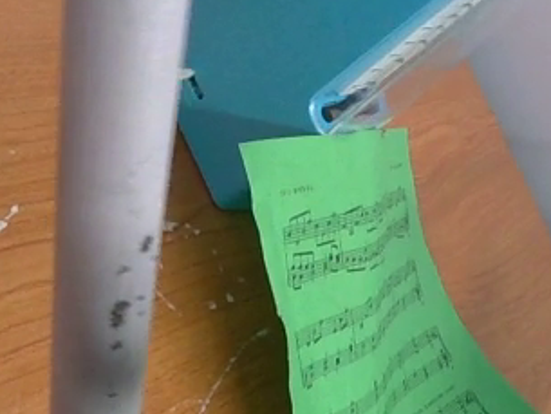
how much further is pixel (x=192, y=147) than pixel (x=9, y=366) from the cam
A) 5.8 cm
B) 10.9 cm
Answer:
B)
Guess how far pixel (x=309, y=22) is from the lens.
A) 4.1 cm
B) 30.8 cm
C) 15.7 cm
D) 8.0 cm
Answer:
B)
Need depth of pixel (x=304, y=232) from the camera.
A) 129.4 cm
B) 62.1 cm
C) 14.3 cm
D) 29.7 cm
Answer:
D)
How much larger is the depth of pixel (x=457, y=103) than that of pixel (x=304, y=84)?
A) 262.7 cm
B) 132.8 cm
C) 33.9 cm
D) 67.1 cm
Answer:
C)
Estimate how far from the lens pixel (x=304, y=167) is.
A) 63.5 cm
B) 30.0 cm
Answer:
B)
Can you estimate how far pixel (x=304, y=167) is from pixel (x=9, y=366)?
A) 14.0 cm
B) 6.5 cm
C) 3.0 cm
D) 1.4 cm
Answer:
A)
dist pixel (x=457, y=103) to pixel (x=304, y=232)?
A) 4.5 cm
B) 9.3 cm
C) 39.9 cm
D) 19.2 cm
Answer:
C)
